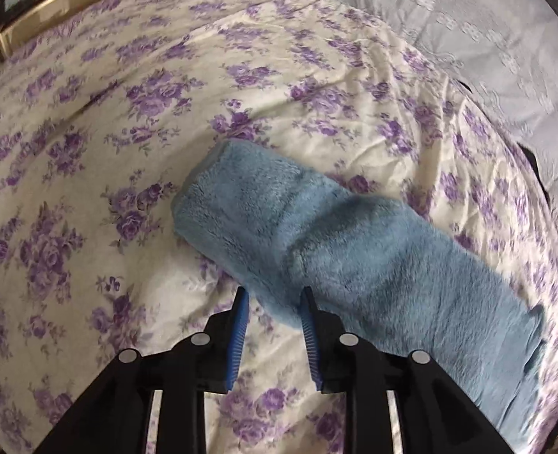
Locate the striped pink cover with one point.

Not in the image.

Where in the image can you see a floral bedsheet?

81,174

